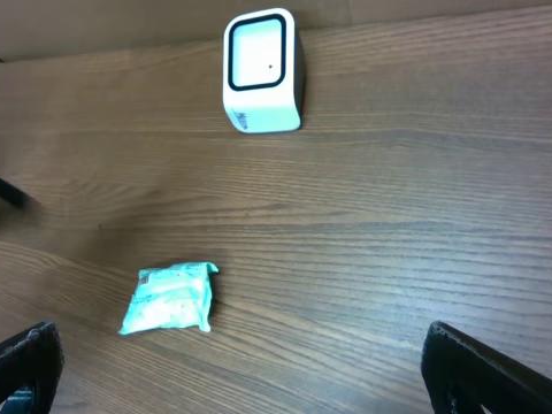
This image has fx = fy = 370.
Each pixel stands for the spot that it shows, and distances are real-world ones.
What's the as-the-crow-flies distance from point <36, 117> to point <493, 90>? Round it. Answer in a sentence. The distance is about 0.73 m.
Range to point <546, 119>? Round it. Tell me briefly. 0.39 m.
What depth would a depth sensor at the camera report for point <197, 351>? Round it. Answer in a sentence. Its depth is about 0.42 m.
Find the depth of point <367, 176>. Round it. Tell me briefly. Around 0.42 m.
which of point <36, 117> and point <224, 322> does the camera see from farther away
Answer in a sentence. Point <36, 117> is farther.
